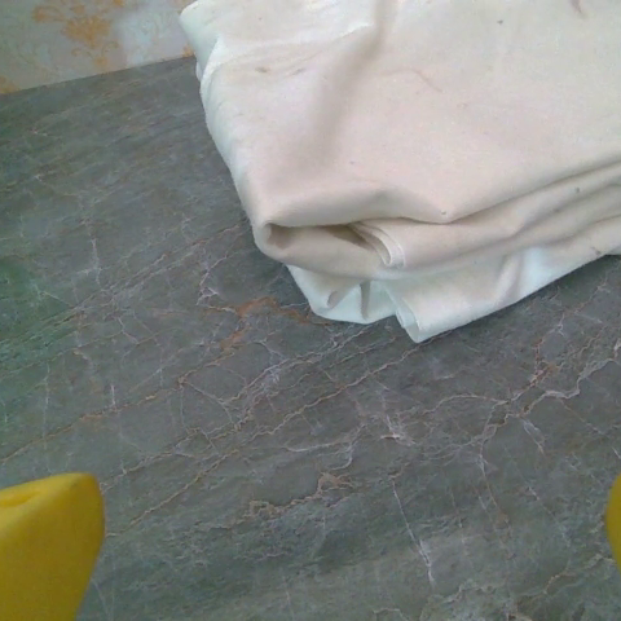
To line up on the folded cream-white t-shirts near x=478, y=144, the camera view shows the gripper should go up.
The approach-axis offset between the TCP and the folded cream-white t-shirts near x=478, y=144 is 0.133 meters.
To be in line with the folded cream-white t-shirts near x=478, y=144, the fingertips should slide 0.047 meters right.
